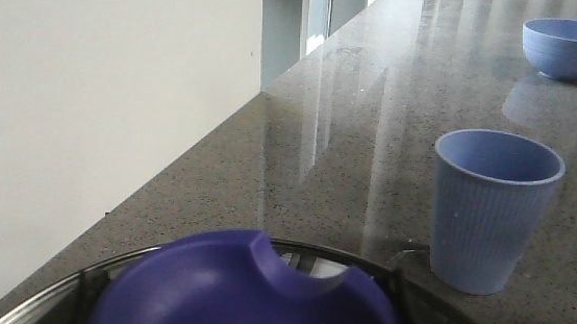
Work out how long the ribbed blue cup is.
12.0 cm

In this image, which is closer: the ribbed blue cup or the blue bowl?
The ribbed blue cup

